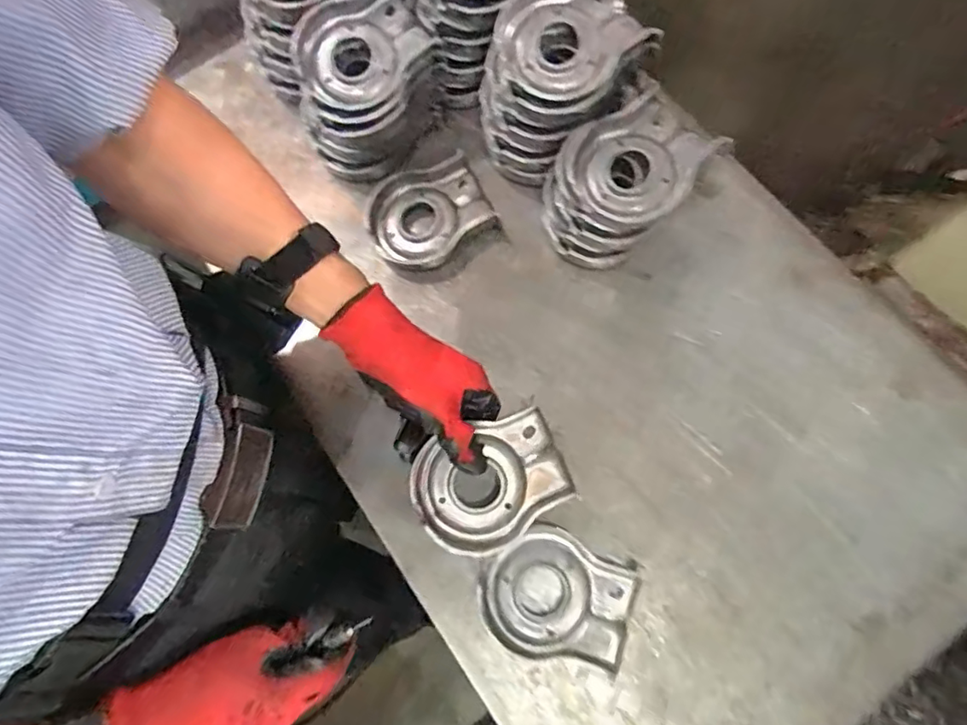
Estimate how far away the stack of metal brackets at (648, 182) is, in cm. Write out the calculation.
Opposite edges: (554, 250), (688, 115)
Real size ≈ 18.0 cm
Size in the image = sqrt((688 - 554)^2 + (250 - 115)^2) = 190 px
Focal length ≈ 570 px
Distance = focal length * real size / size in the image = 570 * 18.0 / 190 = 54.0 cm
